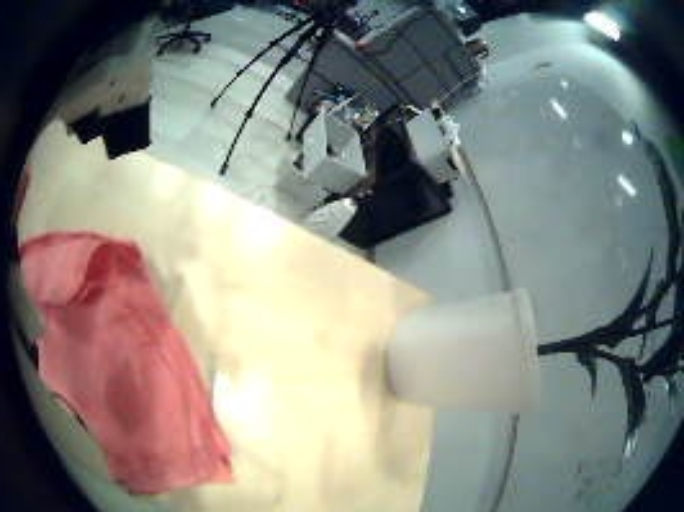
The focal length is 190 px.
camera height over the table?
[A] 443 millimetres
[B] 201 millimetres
B
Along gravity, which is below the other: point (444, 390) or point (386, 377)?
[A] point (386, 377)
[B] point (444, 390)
A
